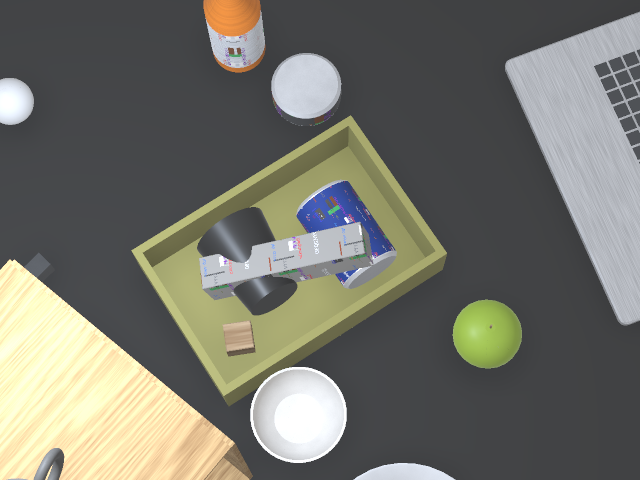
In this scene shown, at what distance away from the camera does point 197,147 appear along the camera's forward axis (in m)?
1.74

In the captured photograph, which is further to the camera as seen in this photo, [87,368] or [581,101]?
[581,101]

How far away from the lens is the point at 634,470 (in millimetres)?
1630

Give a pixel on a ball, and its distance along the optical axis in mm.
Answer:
(15, 101), 1705 mm

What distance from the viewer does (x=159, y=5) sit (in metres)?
1.79

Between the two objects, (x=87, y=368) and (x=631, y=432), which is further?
(x=631, y=432)

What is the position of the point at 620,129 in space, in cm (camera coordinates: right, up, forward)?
(36.4, 13.4, 172.8)

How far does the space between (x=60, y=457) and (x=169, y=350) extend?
1.258ft

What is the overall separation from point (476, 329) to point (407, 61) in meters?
0.37

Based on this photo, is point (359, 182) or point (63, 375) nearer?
point (63, 375)

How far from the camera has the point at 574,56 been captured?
1754 mm

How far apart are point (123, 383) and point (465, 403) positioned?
459 millimetres

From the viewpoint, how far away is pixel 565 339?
1.67 meters

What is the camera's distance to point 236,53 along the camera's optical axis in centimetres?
170.9

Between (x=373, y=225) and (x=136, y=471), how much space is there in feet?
1.47

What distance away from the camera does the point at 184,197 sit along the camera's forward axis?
1724 mm

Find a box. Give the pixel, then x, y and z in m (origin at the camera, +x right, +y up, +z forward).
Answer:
[290,259], at (-0.033, -0.022, 1.598)

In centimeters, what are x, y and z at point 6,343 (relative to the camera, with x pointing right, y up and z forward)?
(-30.4, -10.0, 138.1)

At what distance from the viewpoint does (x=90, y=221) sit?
1718 millimetres
